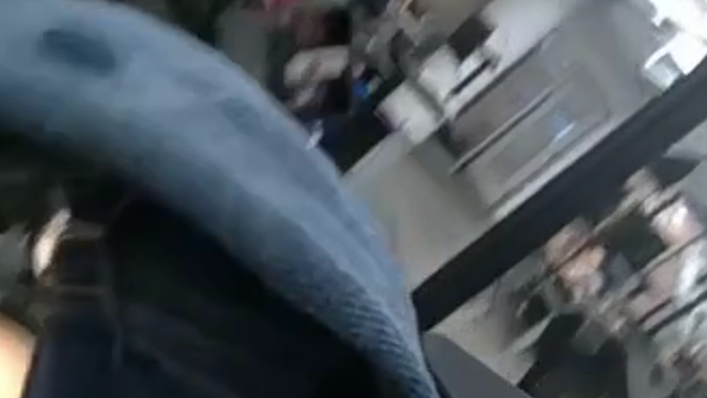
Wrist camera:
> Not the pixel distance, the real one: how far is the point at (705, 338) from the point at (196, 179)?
About 5446 mm
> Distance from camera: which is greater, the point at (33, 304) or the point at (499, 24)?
The point at (499, 24)
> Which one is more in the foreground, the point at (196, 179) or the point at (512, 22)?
The point at (196, 179)
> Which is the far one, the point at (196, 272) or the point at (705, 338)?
The point at (705, 338)
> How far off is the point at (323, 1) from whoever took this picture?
About 310 mm
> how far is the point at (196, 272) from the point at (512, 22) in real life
About 5009 mm
